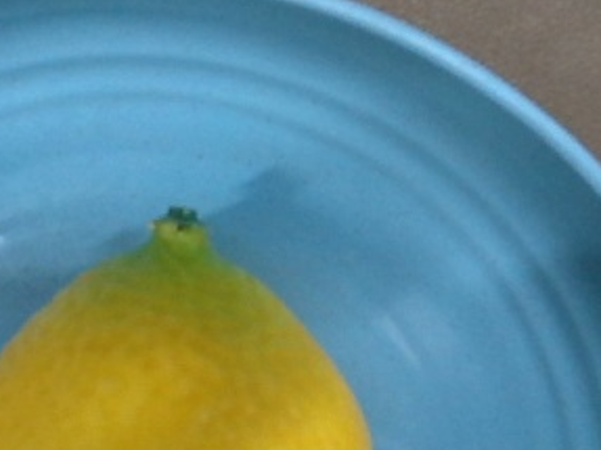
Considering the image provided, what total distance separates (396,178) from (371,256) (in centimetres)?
1.4

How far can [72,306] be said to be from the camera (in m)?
0.106

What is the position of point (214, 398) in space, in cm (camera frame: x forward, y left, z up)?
(9.3, 1.0, -2.0)

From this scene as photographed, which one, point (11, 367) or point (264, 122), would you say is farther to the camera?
point (264, 122)

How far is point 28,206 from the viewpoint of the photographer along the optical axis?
5.20 inches

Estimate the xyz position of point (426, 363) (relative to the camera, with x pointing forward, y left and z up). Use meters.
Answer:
(0.139, -0.021, -0.023)

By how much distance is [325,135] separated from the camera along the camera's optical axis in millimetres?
127

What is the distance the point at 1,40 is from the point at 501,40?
81 mm

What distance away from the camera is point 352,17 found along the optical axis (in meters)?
0.108

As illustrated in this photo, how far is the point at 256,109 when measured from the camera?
0.126m

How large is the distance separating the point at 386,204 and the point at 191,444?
0.184ft

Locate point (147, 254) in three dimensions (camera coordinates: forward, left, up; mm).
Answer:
(111, 21, -4)

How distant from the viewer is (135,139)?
5.04 inches

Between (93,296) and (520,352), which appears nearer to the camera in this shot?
(93,296)

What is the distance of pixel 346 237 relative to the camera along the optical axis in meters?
0.134

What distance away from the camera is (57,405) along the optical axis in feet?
0.311

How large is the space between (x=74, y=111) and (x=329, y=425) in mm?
63

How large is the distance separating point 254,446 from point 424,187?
54 millimetres

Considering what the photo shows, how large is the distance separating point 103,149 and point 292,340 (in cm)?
4.7

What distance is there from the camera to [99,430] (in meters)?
0.092

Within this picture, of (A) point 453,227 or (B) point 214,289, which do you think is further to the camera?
(A) point 453,227
